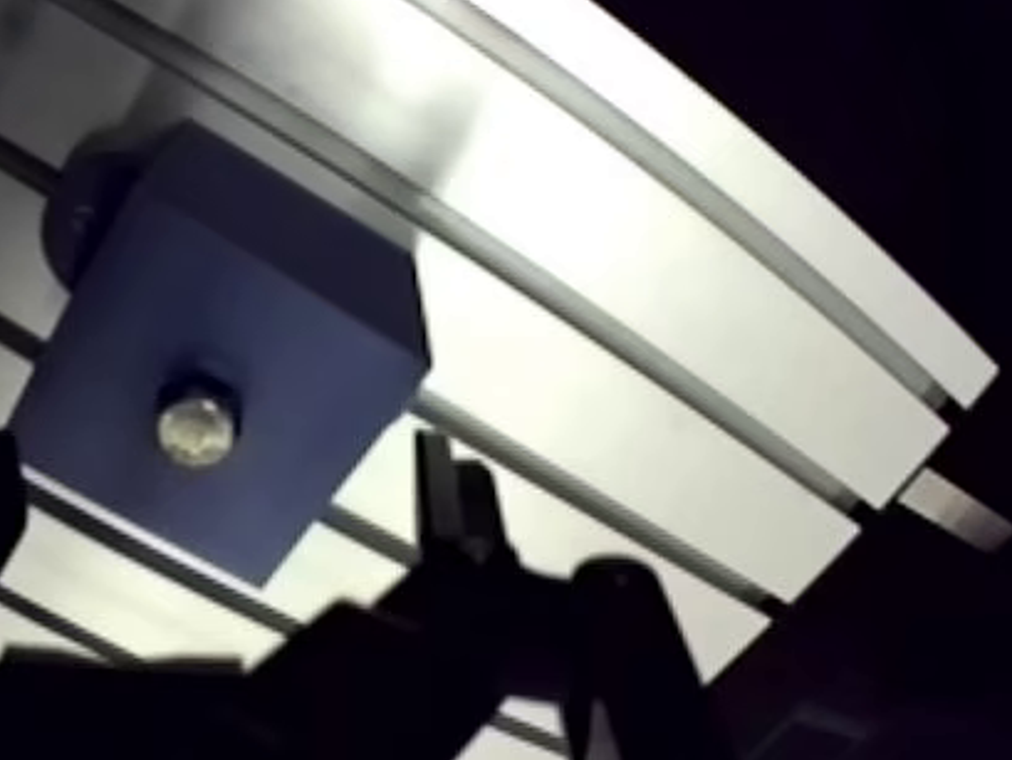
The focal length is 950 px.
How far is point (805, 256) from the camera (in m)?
0.269
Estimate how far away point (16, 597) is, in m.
0.325
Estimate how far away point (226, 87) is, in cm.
25.1
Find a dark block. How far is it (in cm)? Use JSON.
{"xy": [243, 288], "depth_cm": 19.6}
